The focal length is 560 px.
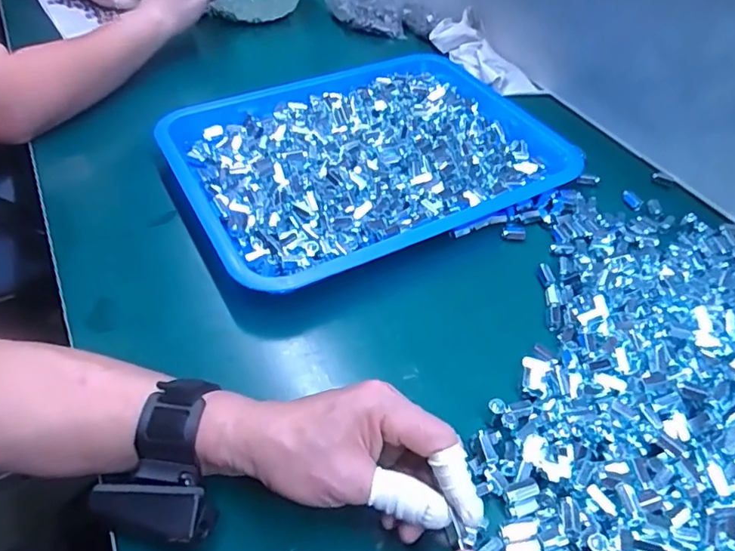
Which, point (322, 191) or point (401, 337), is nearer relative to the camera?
point (401, 337)

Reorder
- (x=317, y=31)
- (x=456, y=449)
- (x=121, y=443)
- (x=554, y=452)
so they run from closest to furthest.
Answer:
(x=456, y=449)
(x=121, y=443)
(x=554, y=452)
(x=317, y=31)

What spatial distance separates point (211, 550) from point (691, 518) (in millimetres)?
298

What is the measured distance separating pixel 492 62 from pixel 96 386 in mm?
634

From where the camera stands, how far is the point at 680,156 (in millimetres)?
601

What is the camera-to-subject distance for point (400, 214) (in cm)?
53.9

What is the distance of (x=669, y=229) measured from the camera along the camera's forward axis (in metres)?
0.545

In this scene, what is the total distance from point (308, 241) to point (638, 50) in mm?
430

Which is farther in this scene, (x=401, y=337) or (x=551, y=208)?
(x=551, y=208)

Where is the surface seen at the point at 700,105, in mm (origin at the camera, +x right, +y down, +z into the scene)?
(352, -180, 573)

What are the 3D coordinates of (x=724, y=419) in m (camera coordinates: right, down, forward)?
(0.248, 0.100, 0.383)

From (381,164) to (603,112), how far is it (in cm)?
29.6

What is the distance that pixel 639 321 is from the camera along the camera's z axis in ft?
1.435

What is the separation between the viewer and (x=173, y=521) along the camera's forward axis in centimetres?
32.0

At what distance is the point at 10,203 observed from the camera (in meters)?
0.805

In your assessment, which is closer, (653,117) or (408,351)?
(408,351)

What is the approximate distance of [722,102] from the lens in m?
0.557

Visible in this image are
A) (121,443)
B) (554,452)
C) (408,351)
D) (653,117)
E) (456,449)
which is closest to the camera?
(456,449)

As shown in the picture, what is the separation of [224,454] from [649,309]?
338 millimetres

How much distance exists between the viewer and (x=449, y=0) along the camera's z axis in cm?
80.7

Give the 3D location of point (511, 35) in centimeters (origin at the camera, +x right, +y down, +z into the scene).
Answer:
(20.3, -33.6, 76.7)

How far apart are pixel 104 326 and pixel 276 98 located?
1.092ft

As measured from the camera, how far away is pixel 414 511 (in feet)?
1.012
